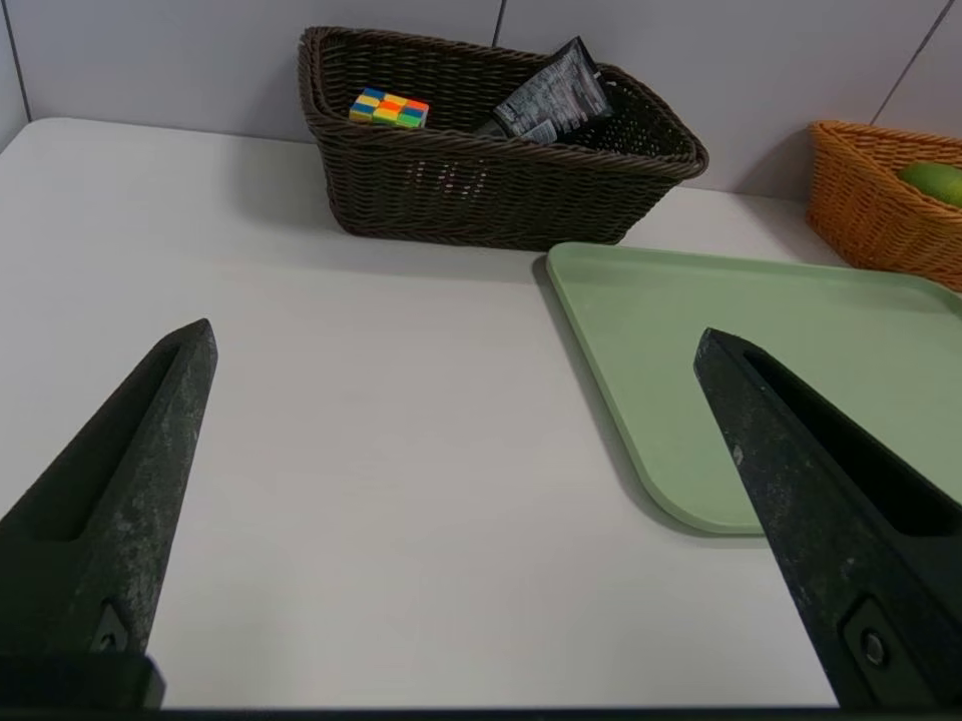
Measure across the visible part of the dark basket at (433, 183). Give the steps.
Real size ≈ 27.6 cm
Edge pixels: (308, 126), (706, 166)
Apparent size = √((706 - 308)² + (166 - 126)²) = 400 px
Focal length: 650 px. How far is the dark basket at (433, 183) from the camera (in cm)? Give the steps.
Distance = focal length × real size / apparent size = 650 × 27.6 / 400 = 44.9 cm
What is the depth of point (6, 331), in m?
0.36
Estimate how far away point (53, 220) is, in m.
0.45
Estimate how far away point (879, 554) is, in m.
0.07
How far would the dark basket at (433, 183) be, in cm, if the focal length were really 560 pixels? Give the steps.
Distance = focal length × real size / apparent size = 560 × 27.6 / 400 = 38.6 cm
